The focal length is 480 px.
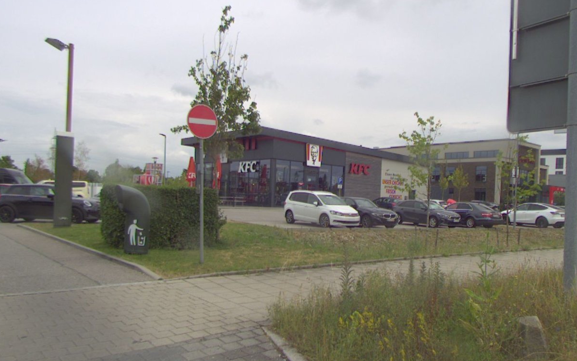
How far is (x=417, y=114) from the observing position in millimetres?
17534

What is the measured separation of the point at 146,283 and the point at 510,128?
6794 millimetres

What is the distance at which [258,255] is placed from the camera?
10284 mm

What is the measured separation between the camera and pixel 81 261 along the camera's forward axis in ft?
29.4

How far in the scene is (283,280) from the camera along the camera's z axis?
25.4 ft

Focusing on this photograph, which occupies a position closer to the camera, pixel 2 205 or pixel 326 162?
pixel 2 205

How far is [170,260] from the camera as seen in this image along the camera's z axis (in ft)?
29.9

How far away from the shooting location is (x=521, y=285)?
728cm

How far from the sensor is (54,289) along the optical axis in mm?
6479

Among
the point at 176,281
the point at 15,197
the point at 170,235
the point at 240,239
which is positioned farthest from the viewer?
the point at 15,197

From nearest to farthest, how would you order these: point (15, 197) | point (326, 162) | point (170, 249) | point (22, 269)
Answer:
point (22, 269), point (170, 249), point (15, 197), point (326, 162)

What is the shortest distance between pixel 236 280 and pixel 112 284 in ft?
5.92

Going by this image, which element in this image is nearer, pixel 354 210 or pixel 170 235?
pixel 170 235

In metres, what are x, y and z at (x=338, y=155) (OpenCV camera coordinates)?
(4.82, -2.32, 45.77)

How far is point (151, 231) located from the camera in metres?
11.0

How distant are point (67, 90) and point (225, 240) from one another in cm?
861

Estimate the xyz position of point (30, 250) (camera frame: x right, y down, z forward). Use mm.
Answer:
(-5484, 1447, 10391)

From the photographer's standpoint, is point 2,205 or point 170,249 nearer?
point 170,249

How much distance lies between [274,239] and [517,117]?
7172mm

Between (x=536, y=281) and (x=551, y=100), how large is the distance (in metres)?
3.00

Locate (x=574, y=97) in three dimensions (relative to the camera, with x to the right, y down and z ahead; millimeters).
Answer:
(4564, -1274, 7434)

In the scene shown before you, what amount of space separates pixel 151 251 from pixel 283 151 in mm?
31908

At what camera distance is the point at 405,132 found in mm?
17691
